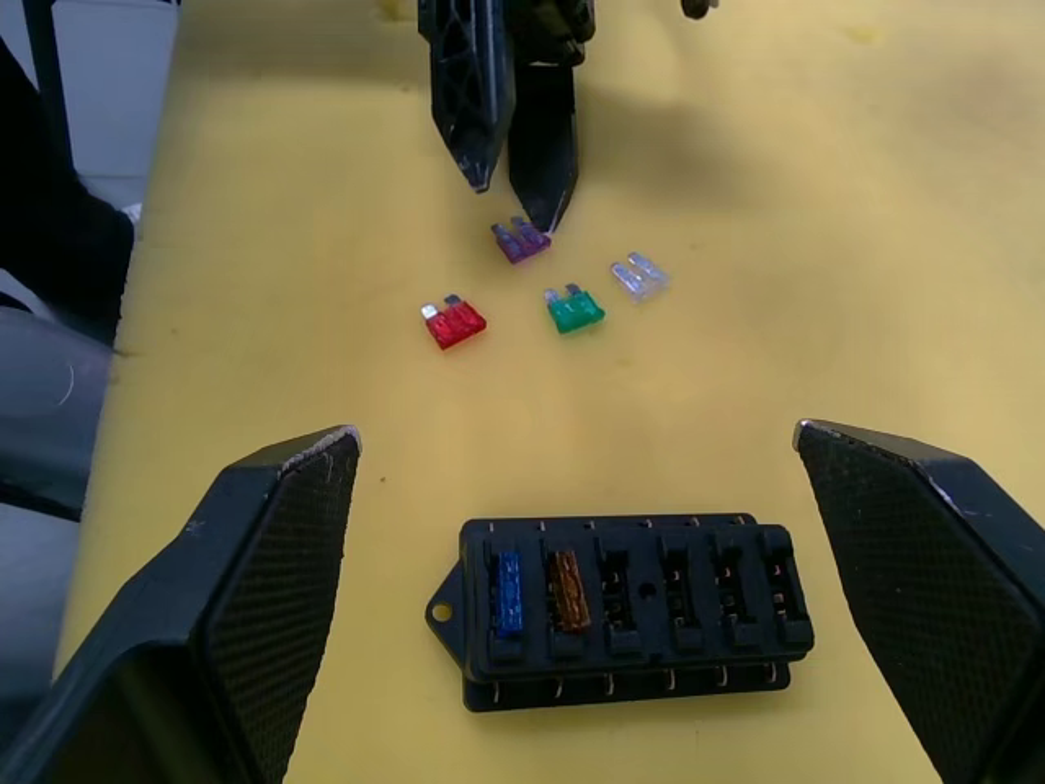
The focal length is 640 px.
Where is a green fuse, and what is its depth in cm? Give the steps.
Location: (575, 311)
Opposite edges: (551, 313), (591, 299)
Span in pixels = √((591 − 551)² + (313 − 299)²) = 42 px
Actual span ≈ 1.6 cm
Depth = focal length × actual span ÷ span in pixels = 640 × 1.6 ÷ 42 = 24.4 cm
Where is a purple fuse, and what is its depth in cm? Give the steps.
Location: (528, 240)
Opposite edges: (498, 246), (536, 230)
Span in pixels = √((536 − 498)² + (246 − 230)²) = 41 px
Actual span ≈ 1.6 cm
Depth = focal length × actual span ÷ span in pixels = 640 × 1.6 ÷ 41 = 25.0 cm
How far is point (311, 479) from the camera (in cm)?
8.1
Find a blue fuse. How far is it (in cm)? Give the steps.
Location: (510, 595)
Opposite edges: (508, 552), (508, 636)
Span in pixels = 636 − 552 = 84 px
Actual span ≈ 2.0 cm
Depth = focal length × actual span ÷ span in pixels = 640 × 2.0 ÷ 84 = 15.2 cm
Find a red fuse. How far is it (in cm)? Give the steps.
Location: (459, 322)
Opposite edges: (430, 329), (473, 308)
Span in pixels = √((473 − 430)² + (329 − 308)²) = 48 px
Actual span ≈ 1.7 cm
Depth = focal length × actual span ÷ span in pixels = 640 × 1.7 ÷ 48 = 22.7 cm
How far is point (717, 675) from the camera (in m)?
0.174
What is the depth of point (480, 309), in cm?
23.0
